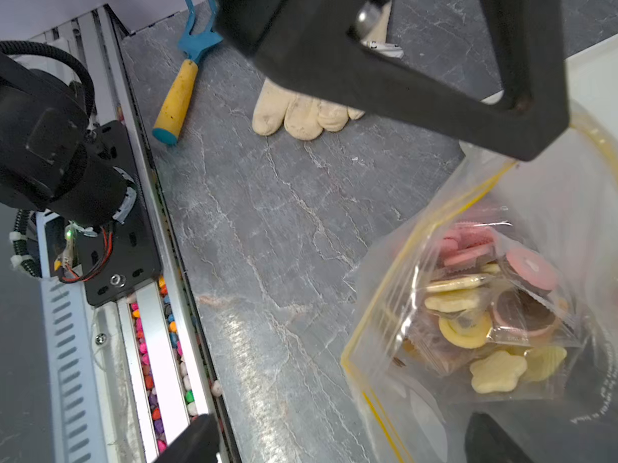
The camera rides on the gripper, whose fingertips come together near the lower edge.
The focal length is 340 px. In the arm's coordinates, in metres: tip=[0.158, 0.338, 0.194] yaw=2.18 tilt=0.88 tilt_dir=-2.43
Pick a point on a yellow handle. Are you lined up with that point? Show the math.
Yellow handle: at (167, 129)
Where the gripper would land if lowered straight down: (368, 415)
Error right in the image ~ -0.208 m
Error up in the image ~ 0.255 m
Image right, in the arm's axes = (cos(yaw), sin(yaw)) = (cos(2.18), sin(2.18)) = (-0.572, 0.820)
Image up, in the arm's axes = (-sin(yaw), cos(yaw)) = (-0.820, -0.572)
Move = error right * image right + error up * image up = -0.208 * (-0.572, 0.820) + 0.255 * (-0.820, -0.572) = (-0.090, -0.316) m
New position = tip + move = (0.158, 0.338) + (-0.090, -0.316) = (0.068, 0.022) m
Distance to move = sqrt((-0.090)**2 + (-0.316)**2) = 0.329 m
Lined up (within 0.02 m)? 0.329 >= 0.02, so no
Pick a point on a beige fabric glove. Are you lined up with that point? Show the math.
Beige fabric glove: at (304, 114)
Where the gripper would land if lowered straight down: (368, 415)
Error right in the image ~ -0.060 m
Error up in the image ~ 0.266 m
Image right, in the arm's axes = (cos(yaw), sin(yaw)) = (cos(2.18), sin(2.18)) = (-0.572, 0.820)
Image up, in the arm's axes = (-sin(yaw), cos(yaw)) = (-0.820, -0.572)
Move = error right * image right + error up * image up = -0.060 * (-0.572, 0.820) + 0.266 * (-0.820, -0.572) = (-0.184, -0.201) m
New position = tip + move = (0.158, 0.338) + (-0.184, -0.201) = (-0.026, 0.137) m
Distance to move = sqrt((-0.184)**2 + (-0.201)**2) = 0.273 m
Lined up (within 0.02 m)? 0.273 >= 0.02, so no
